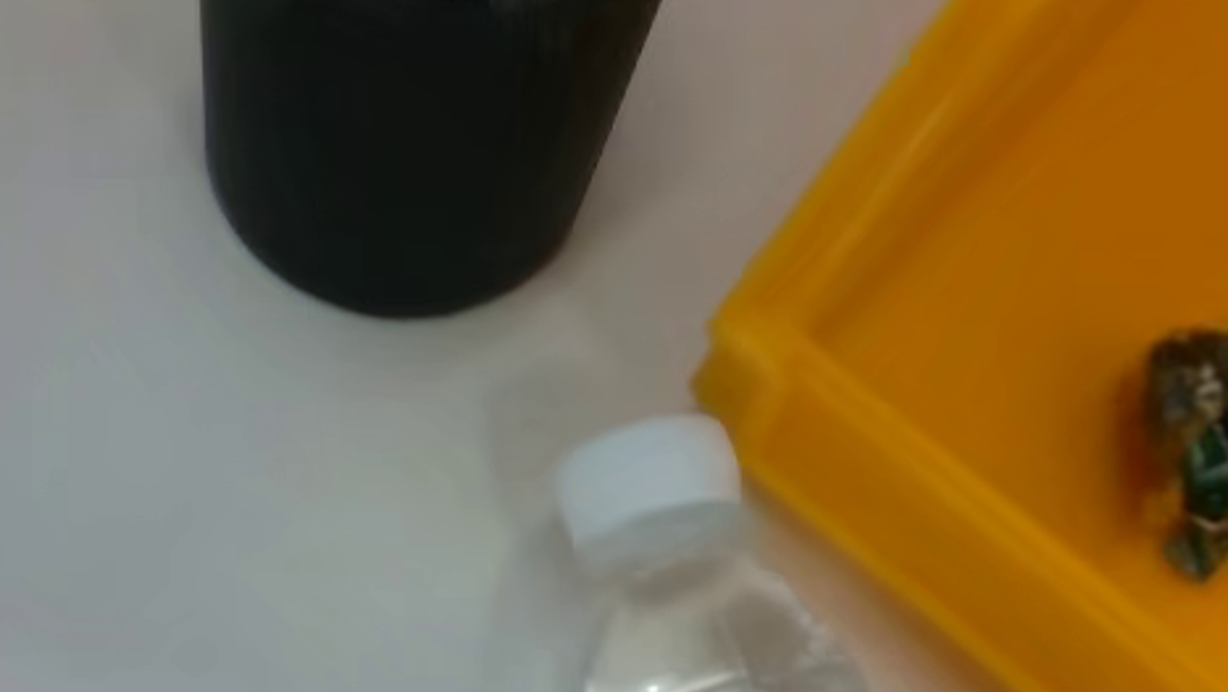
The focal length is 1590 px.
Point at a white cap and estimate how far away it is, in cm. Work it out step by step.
Pixel: (635, 490)
Edge pixels: (562, 518), (734, 460)
Size in the image = sqrt((734 - 562)^2 + (518 - 460)^2) = 182 px
Physical size: about 3.0 cm
Depth = focal length * physical size / size in the image = 1590 * 3.0 / 182 = 26.2 cm
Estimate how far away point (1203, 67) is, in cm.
35.9
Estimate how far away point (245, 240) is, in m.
0.318
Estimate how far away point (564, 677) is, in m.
0.299
